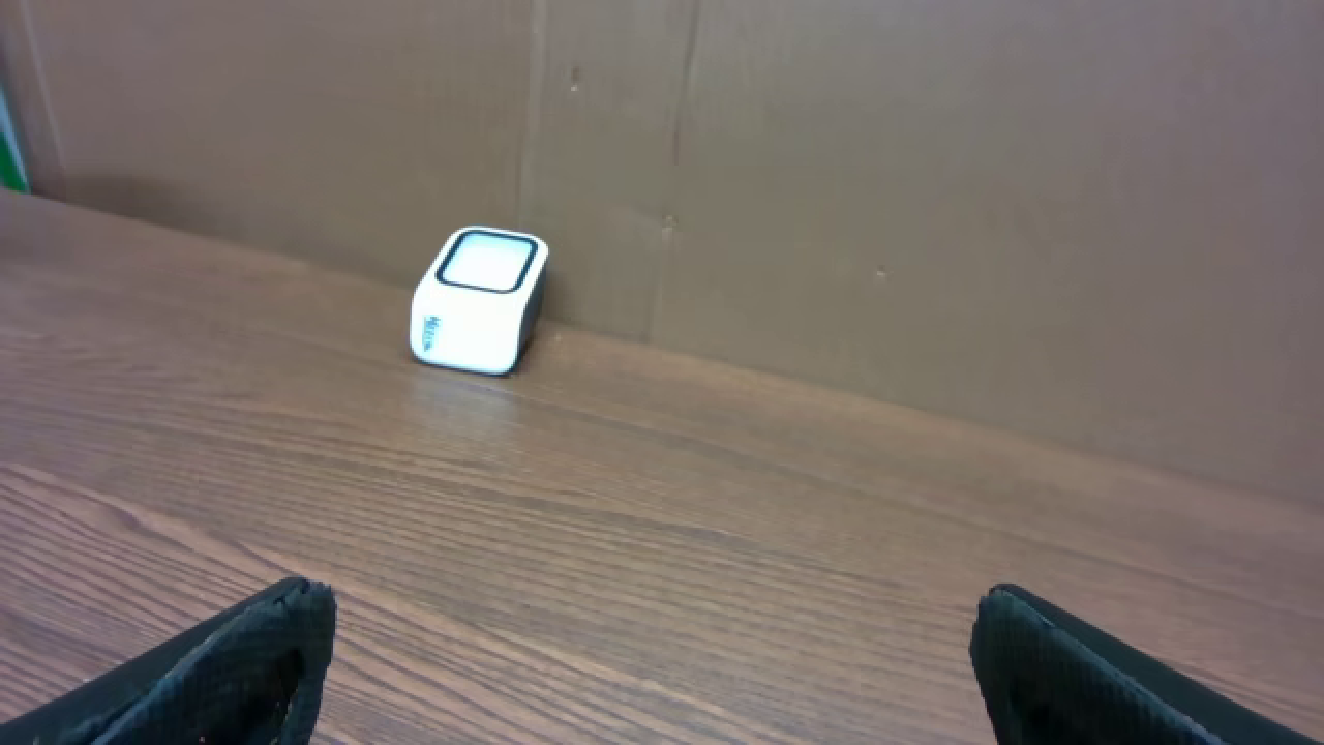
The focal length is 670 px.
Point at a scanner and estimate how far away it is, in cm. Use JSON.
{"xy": [476, 301], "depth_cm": 53.2}
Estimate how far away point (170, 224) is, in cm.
78.7
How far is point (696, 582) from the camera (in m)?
0.368
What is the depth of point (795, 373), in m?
0.631
